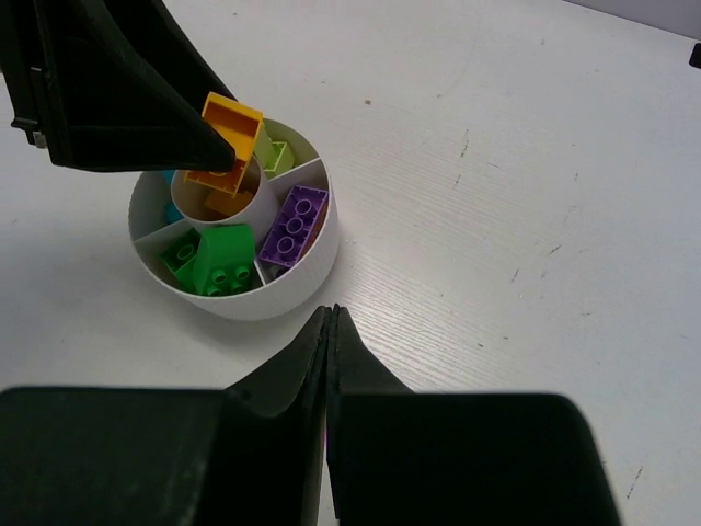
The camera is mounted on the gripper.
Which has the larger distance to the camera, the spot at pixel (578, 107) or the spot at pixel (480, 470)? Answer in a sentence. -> The spot at pixel (578, 107) is more distant.
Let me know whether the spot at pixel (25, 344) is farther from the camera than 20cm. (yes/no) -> yes
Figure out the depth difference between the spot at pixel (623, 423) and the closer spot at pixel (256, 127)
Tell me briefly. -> Something like 7.3cm.
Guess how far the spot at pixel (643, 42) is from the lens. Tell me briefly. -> Close to 44.4cm.
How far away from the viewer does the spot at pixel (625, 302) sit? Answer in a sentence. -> I'd say 35.4cm.
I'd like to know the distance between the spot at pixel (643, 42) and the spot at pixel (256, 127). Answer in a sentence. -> It comes to 43.9cm.
